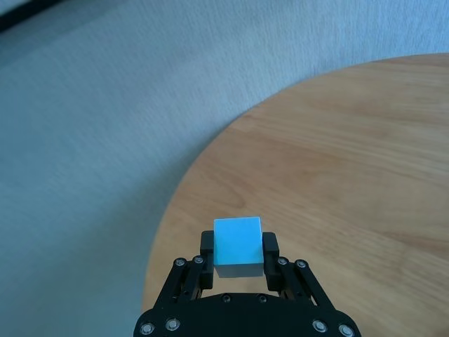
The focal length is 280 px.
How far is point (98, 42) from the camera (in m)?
0.305
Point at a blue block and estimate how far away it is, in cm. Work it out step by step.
Pixel: (237, 235)
Opposite edges: (236, 217), (239, 276)
Size in the image = √((239 - 236)² + (276 - 217)²) = 59 px
Physical size ≈ 3.5 cm
Depth = focal length × physical size / size in the image = 280 × 3.5 / 59 = 16.6 cm
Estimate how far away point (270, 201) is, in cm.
32.9
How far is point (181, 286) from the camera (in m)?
0.134
